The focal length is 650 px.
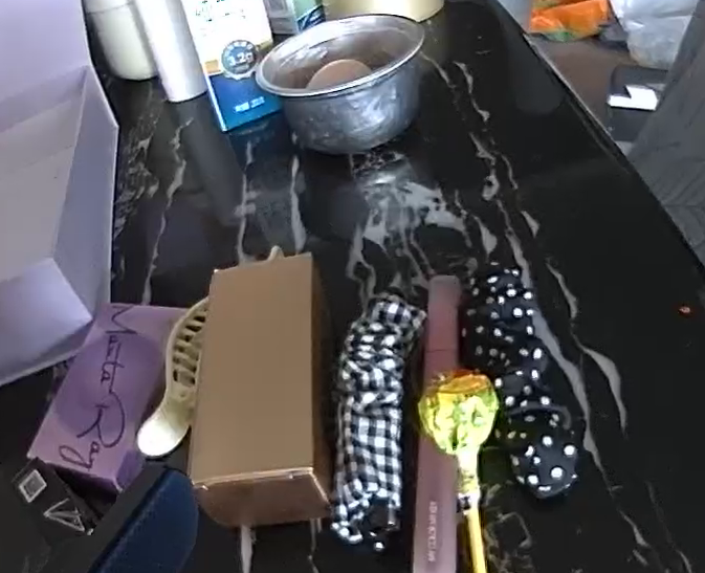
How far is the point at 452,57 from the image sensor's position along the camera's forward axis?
1.436ft

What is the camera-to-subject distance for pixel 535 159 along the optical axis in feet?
1.111

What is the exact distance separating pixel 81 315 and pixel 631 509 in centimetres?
25.6

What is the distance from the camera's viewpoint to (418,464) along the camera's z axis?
0.218 meters

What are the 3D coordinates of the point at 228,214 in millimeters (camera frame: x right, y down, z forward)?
(-70, -40, 359)

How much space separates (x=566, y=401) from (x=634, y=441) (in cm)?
3.1

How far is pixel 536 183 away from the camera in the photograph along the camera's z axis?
32.5 cm

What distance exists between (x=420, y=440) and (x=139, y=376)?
12.6cm

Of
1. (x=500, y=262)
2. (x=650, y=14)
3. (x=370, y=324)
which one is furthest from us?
(x=650, y=14)

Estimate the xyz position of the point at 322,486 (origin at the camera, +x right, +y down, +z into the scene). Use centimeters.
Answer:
(-1.1, 6.4, 20.1)

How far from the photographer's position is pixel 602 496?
205 millimetres

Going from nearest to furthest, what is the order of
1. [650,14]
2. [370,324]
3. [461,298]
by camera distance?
[370,324] < [461,298] < [650,14]

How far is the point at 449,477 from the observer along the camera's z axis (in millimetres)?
210

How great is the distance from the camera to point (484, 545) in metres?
0.204

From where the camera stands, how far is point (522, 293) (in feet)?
0.796

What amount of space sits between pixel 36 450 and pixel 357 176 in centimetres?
22.2

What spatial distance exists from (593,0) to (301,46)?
1.705 meters

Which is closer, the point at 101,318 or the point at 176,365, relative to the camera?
the point at 176,365

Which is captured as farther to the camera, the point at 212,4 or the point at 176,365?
the point at 212,4

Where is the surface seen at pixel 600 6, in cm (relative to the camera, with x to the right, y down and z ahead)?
(73.0, -86.0, 172.5)

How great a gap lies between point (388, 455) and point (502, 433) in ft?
0.141

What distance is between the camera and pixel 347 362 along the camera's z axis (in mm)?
226

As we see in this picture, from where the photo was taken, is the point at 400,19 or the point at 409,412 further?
the point at 400,19
